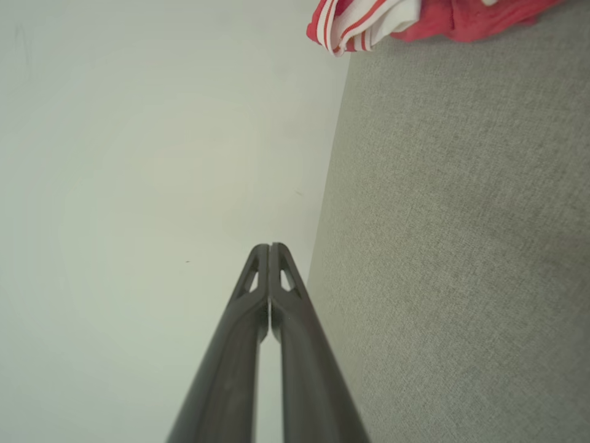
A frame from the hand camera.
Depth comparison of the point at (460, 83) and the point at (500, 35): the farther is the point at (460, 83).
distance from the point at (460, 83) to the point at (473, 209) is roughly 8.5 centimetres
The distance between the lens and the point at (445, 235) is 20.4 centimetres.
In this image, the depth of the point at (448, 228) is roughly 20.2 centimetres.
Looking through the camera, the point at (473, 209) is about 18.4 centimetres away.
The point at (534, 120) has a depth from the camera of 15.2 centimetres.
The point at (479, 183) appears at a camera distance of 18.1 centimetres.
